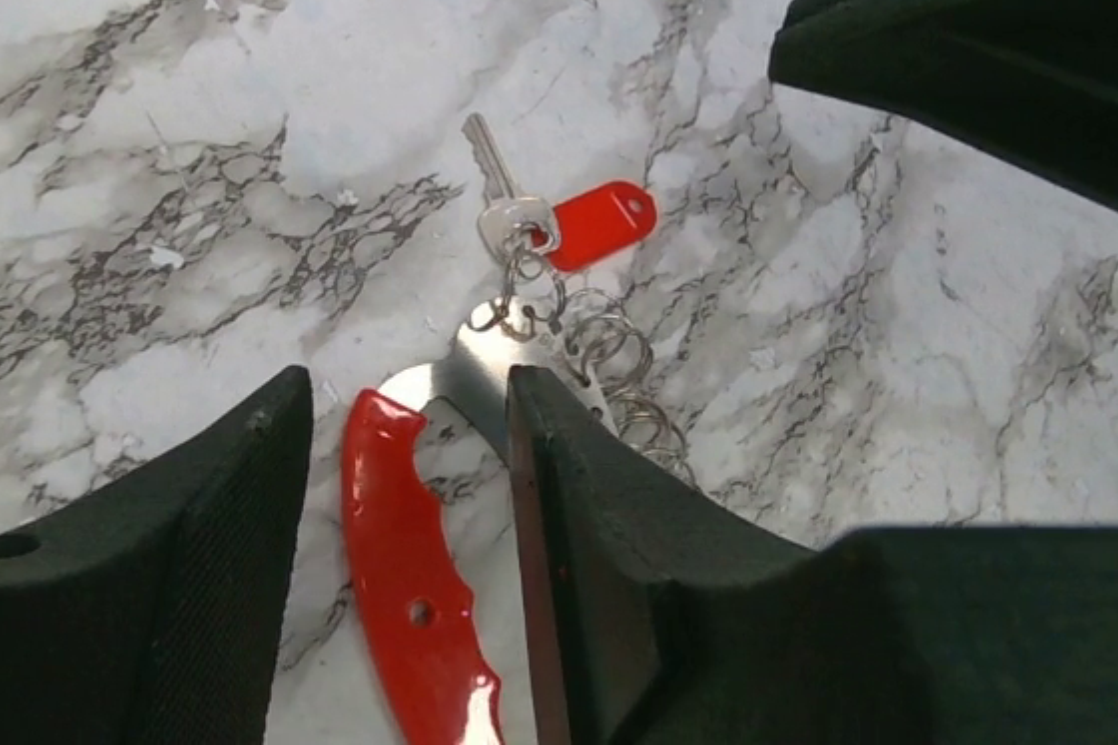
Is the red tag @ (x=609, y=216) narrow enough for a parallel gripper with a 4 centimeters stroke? yes
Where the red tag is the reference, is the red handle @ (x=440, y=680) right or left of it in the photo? left
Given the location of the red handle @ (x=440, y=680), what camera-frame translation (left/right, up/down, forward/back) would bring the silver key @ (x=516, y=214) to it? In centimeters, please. left: 2.3 centimeters, down: 12.0 centimeters and back: 5.9 centimeters
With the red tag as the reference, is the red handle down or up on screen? down
